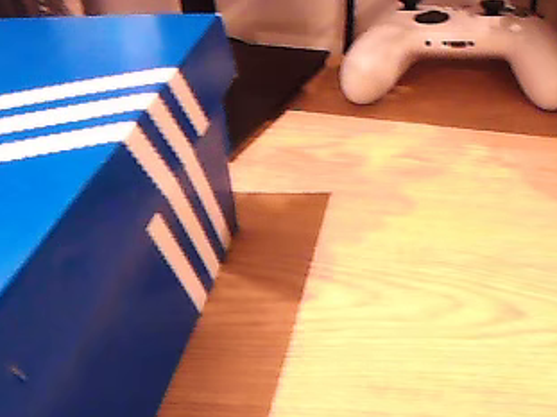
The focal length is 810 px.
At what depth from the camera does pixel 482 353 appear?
1.100 feet

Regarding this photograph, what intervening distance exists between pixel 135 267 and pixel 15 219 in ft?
0.201

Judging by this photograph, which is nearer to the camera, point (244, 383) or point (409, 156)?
point (244, 383)

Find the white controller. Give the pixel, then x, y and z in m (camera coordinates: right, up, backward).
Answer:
(459, 49), at (0.124, 0.110, -0.561)

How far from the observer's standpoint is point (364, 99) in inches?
22.37

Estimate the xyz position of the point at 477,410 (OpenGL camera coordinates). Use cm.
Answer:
(7.7, -7.9, -30.6)

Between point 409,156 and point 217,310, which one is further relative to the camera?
point 409,156

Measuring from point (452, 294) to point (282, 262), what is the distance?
0.088 meters

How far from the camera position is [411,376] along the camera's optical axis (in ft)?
1.071

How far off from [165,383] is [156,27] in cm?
15.6

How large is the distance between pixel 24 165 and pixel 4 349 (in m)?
0.076

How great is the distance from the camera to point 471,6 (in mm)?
584

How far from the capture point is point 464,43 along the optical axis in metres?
0.560

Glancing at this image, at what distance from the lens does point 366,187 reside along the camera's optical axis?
1.544 feet

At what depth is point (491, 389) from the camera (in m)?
0.315

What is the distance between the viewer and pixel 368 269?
0.397 m

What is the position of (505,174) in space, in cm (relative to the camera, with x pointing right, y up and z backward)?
(13.3, 2.1, -47.0)

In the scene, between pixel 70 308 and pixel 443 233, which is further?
pixel 443 233
